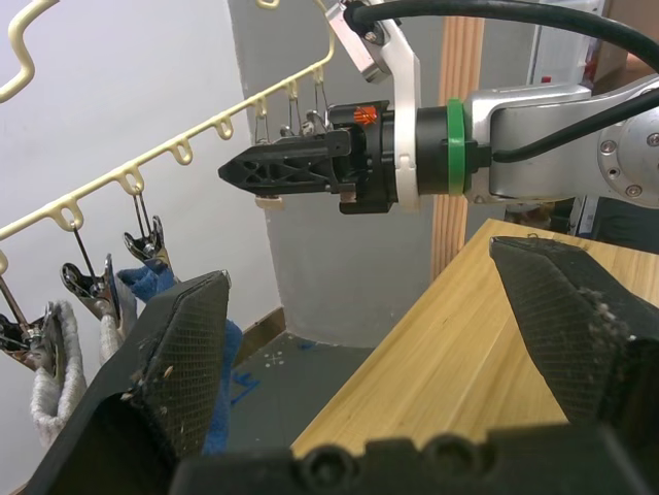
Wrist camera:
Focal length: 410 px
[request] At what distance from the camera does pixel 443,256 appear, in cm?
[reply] That's 55.1 centimetres.
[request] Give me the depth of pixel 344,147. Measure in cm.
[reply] Looks like 19.4 centimetres.
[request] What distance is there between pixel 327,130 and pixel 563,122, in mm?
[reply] They're about 107 millimetres apart.
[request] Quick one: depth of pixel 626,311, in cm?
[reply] Approximately 6.4 centimetres.
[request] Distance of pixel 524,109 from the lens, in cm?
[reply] 18.0 centimetres, roughly.
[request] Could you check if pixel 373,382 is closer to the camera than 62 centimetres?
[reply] Yes
